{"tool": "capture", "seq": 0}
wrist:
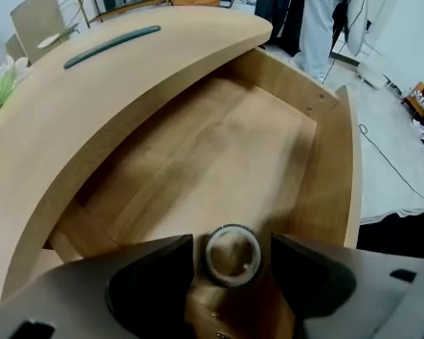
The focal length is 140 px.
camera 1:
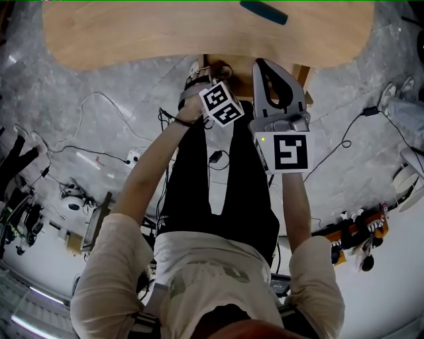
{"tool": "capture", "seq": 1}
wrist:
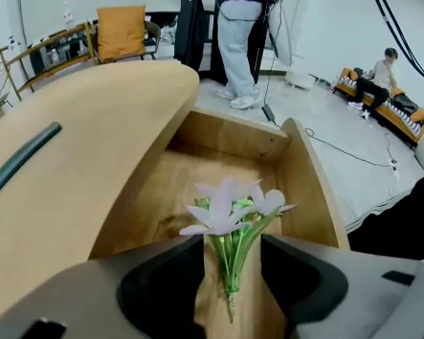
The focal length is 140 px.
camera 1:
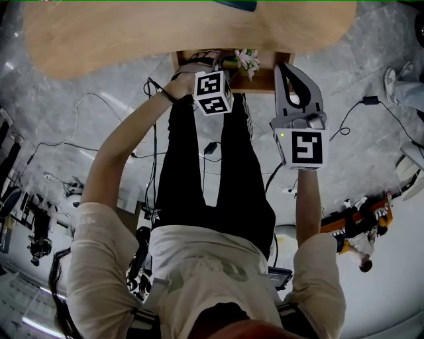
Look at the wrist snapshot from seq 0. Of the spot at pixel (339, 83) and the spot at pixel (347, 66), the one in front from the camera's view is the spot at pixel (339, 83).
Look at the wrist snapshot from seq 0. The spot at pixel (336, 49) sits 1.18 metres from the camera.
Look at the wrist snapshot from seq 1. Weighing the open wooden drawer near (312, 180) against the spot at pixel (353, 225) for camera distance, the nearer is the open wooden drawer near (312, 180).
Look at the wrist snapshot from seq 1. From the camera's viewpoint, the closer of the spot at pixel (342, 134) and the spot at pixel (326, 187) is the spot at pixel (326, 187).
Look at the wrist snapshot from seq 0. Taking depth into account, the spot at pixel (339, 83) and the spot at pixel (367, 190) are 1.18 metres apart.
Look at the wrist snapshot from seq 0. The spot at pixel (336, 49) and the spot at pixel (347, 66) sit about 0.30 metres from each other.
